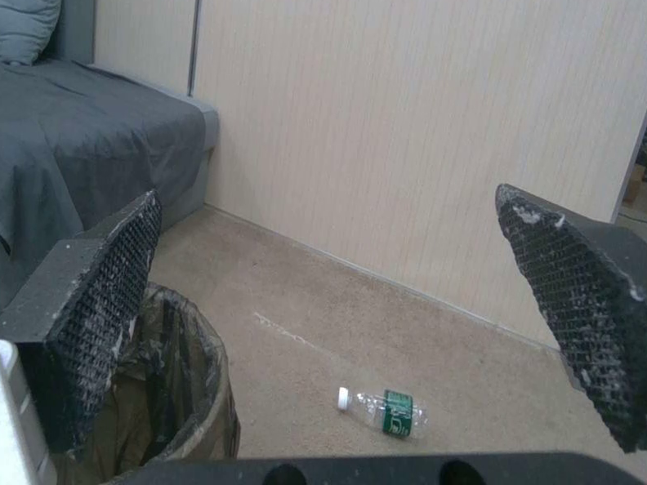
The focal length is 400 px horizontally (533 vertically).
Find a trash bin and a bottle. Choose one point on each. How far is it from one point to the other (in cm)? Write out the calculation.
Trash bin: at (167, 410), depth ≈ 53.0 cm
Bottle: at (390, 412), depth ≈ 79.2 cm
Difference in the image plane ≈ 37.7 cm
Depth difference = 79.2 − 53.0 = 26.2 cm
Distance = √(difference in the image plane² + depth difference²) = √(37.7² + 26.2²) = 45.9 cm
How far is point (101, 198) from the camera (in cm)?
92.4
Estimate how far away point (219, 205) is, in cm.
152.1
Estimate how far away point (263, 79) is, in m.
1.358
